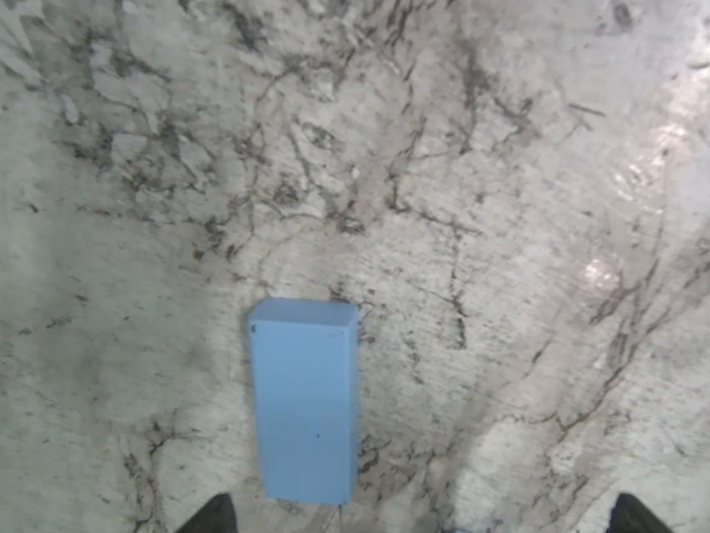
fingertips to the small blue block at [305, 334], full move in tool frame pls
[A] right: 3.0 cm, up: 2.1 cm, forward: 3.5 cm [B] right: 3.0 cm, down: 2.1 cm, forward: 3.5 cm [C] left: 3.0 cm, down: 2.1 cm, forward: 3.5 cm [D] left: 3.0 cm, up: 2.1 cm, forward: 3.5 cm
D
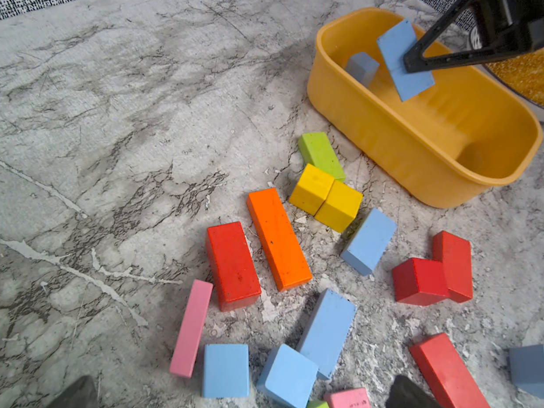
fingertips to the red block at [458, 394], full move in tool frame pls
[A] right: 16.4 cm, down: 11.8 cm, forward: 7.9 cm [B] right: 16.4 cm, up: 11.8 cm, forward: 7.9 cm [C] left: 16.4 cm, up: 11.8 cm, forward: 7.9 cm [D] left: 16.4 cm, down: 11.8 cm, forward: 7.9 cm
A
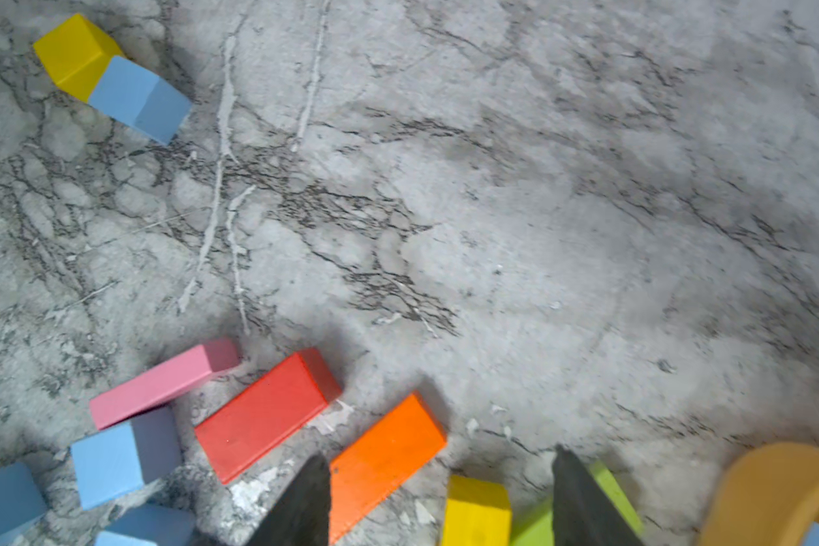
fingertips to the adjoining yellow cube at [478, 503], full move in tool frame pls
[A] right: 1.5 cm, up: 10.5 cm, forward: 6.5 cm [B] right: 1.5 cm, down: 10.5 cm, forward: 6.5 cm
B
